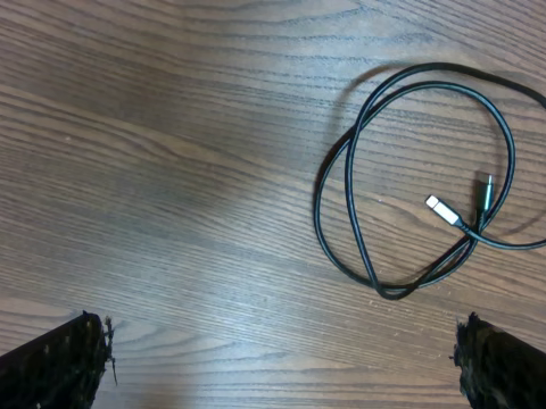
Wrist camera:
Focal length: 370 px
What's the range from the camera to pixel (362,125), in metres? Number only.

0.27

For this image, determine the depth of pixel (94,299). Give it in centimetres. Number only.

30

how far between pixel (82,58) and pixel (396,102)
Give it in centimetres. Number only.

22

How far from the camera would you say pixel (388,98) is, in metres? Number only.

0.26

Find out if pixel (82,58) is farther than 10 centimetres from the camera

yes

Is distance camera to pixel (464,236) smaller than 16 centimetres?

no

